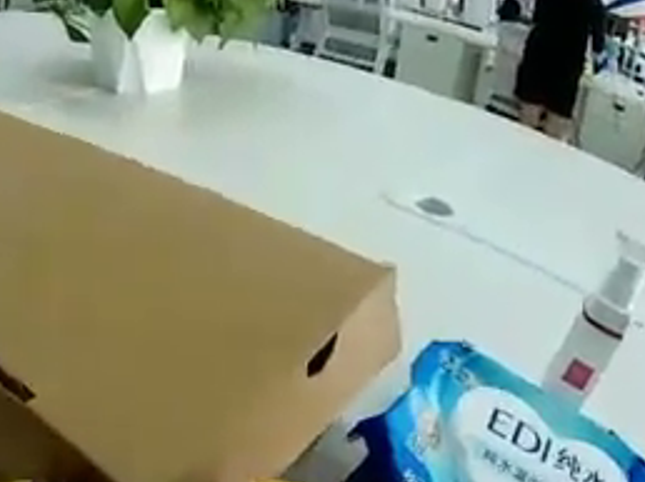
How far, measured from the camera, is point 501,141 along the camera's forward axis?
834 millimetres

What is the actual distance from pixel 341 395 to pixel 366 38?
3.262 metres

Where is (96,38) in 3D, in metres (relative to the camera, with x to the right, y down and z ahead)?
(-0.303, -0.294, 0.658)

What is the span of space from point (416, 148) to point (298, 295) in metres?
0.565

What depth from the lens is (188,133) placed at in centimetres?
58.4

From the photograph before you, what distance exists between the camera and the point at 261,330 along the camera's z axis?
142 mm

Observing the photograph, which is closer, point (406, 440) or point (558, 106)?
point (406, 440)

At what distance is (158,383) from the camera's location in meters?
0.120

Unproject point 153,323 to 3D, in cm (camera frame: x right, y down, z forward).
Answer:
(-4.5, 2.3, 13.7)

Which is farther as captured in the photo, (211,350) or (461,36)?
(461,36)

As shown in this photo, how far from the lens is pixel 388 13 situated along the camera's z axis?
10.068ft

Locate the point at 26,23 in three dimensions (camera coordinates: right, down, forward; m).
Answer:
(-0.808, -0.653, 1.254)

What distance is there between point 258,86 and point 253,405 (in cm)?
78.3

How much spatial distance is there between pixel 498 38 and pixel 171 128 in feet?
9.056

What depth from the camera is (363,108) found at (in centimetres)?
82.7

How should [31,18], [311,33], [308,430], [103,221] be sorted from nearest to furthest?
[308,430], [103,221], [31,18], [311,33]

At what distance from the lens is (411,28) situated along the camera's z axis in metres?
2.953

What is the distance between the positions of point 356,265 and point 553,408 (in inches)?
6.18

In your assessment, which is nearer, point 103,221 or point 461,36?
point 103,221

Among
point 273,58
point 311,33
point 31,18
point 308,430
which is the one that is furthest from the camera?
point 311,33

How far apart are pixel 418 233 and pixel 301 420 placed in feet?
1.137

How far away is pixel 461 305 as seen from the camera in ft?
1.266

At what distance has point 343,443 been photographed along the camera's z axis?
0.251m
